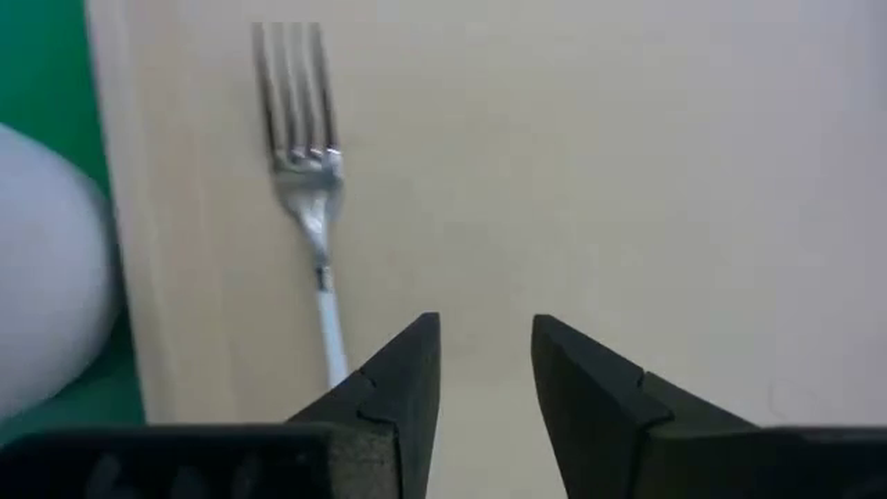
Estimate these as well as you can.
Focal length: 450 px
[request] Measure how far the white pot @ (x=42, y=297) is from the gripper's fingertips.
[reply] 138 millimeters
